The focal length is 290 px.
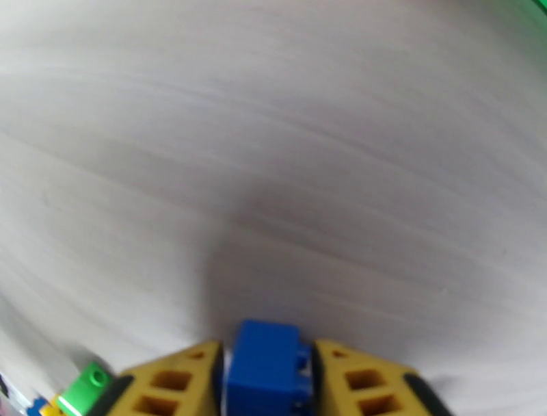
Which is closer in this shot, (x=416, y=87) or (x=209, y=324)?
(x=416, y=87)

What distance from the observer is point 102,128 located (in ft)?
0.279

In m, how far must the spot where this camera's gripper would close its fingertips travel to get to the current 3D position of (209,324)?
0.027

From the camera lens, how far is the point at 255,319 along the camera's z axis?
0.094 meters

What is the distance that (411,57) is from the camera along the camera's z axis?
7.0 centimetres

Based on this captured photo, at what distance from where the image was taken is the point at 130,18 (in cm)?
7.5

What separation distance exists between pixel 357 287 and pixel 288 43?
78mm

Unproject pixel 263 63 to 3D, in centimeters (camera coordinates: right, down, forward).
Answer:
(-0.2, -4.3, 7.6)

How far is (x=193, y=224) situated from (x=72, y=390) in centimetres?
11.8

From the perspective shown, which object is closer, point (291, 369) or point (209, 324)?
point (291, 369)

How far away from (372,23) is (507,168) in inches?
2.67

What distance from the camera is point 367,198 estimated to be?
81mm

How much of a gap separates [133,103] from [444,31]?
108mm

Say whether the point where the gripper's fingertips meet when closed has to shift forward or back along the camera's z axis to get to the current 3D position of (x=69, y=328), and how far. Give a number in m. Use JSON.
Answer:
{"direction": "forward", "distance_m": 0.020}

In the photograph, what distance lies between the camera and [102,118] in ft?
0.276

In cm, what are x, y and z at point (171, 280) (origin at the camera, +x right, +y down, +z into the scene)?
(-3.5, 2.5, 9.4)

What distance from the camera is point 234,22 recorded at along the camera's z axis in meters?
0.073

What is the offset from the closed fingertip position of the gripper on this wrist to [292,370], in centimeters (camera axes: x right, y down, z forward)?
(0.4, -0.4, -1.9)

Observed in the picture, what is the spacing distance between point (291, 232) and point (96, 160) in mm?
73

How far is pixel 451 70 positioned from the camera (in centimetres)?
6.9

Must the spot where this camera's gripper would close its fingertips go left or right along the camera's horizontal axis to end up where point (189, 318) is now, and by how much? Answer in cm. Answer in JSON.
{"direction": "left", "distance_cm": 3.3}

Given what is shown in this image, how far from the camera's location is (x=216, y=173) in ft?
0.277

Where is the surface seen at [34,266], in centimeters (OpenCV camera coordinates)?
(-12.3, 3.0, 10.5)
